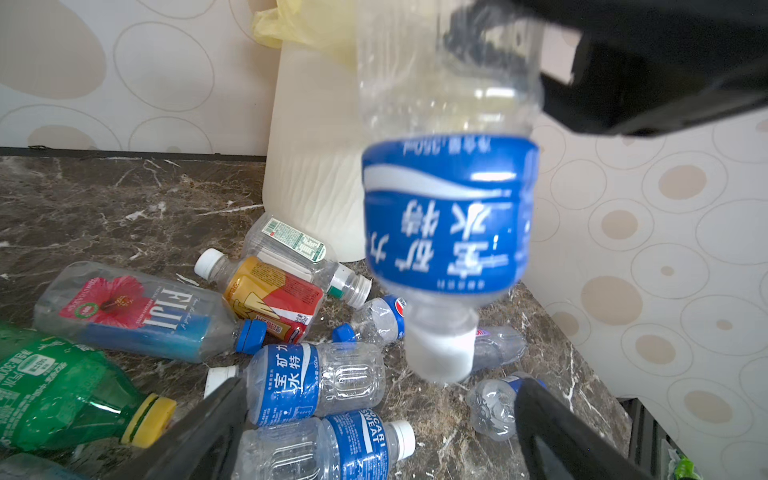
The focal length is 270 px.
(1) For the orange-red bottle at (274, 299) to have a larger x coordinate than the hanging bottle at (446, 215), which way must the x-axis increase across the image: right or left?
[A] left [B] right
Solution: A
(2) Working right-to-left across the frame, which of the orange-red bottle at (274, 299) and the hanging bottle at (446, 215) gets handled last, the hanging bottle at (446, 215) or the orange-red bottle at (274, 299)?
[A] the hanging bottle [B] the orange-red bottle
Solution: B
(3) Of the statements the orange-red bottle at (274, 299) is nearer or the hanging bottle at (446, 215) is nearer, regarding closeness to the lens, which one holds?
[A] the orange-red bottle is nearer [B] the hanging bottle is nearer
Solution: B
(4) Would the hanging bottle at (446, 215) take up more of the picture if it were relocated to the orange-red bottle at (274, 299)'s position?
[A] no [B] yes
Solution: A
